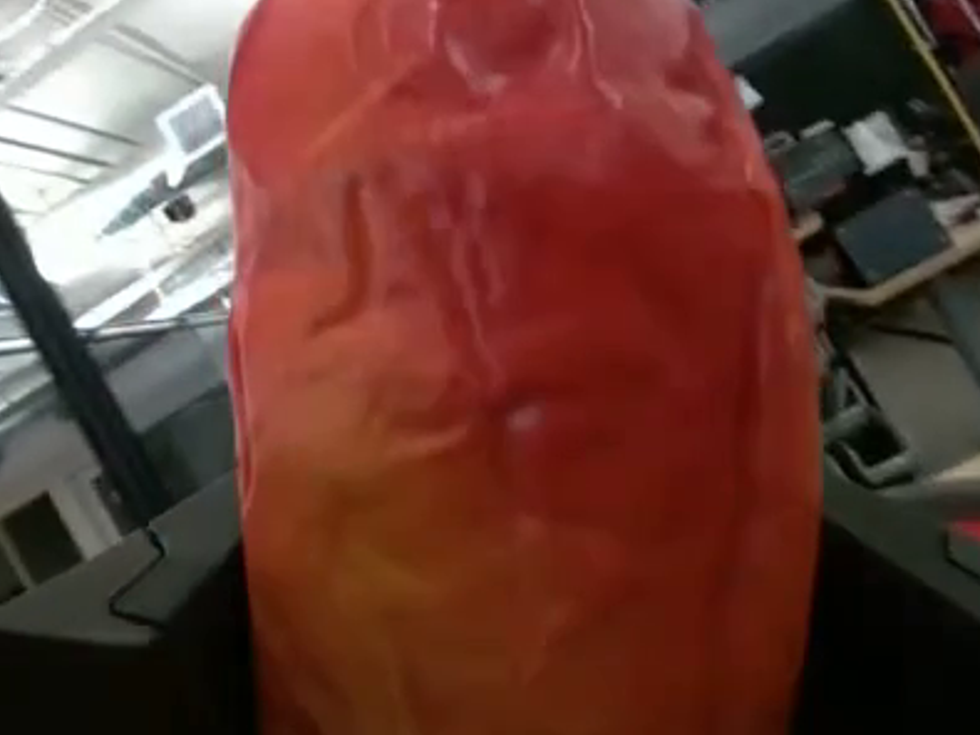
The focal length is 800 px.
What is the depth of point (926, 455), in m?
2.679
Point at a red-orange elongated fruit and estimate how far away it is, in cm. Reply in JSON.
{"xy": [522, 341], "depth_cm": 6.5}
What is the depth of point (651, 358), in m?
0.066
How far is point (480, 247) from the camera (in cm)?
6.6
